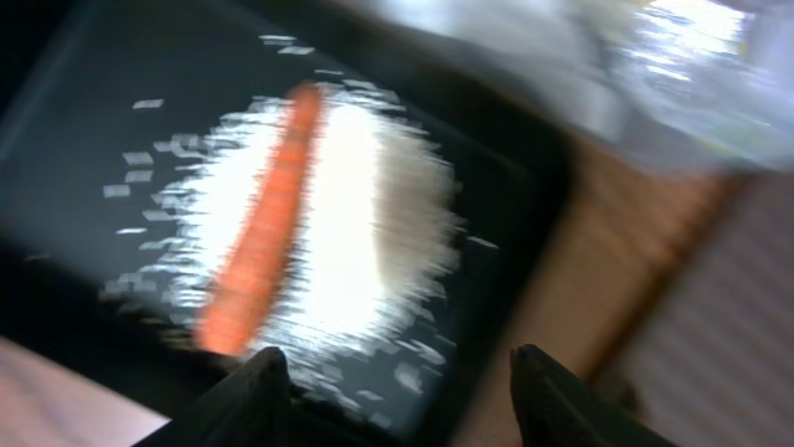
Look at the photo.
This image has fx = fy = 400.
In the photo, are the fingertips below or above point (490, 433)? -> Above.
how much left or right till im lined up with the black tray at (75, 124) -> Left 161 millimetres.
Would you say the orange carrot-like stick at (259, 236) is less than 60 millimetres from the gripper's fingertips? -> No.
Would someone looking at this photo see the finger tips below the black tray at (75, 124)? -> Yes.
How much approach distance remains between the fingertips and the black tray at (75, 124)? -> 129 millimetres.
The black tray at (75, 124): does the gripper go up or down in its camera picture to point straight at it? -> Up.
